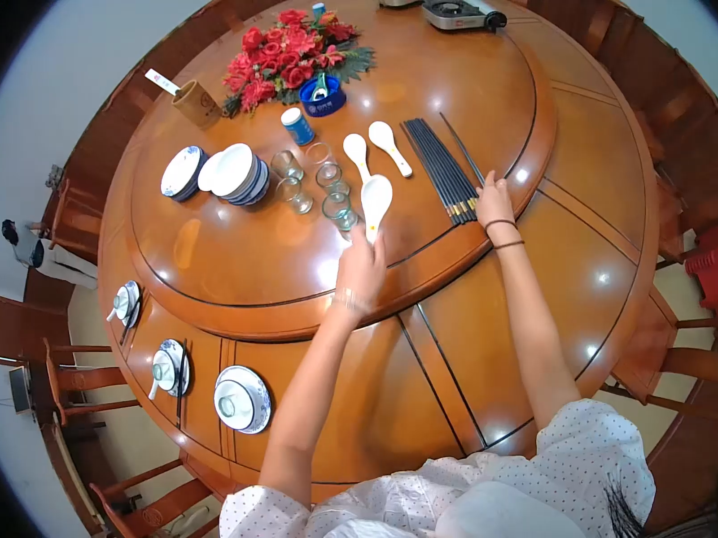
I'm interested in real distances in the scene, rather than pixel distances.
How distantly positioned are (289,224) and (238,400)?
41.9cm

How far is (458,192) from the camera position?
0.475m

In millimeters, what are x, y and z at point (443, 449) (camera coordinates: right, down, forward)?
(154, 340, 420)

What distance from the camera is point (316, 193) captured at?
546mm

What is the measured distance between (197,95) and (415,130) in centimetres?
66.0

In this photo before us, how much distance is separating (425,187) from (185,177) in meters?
0.634

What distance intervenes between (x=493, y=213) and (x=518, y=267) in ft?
0.297

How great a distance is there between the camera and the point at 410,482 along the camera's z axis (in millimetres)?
237

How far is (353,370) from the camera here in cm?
51.5

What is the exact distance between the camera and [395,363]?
1.637 feet

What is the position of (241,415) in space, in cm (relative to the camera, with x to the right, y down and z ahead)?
(-26.8, 32.4, 51.2)

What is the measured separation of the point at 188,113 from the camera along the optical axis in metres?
0.643

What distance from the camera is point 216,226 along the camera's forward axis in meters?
0.588

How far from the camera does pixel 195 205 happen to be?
0.618m

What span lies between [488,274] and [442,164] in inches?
9.22

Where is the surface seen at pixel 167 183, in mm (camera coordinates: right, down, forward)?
(-559, -248, 629)

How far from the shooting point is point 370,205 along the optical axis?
0.381 m

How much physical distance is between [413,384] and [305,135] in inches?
22.27
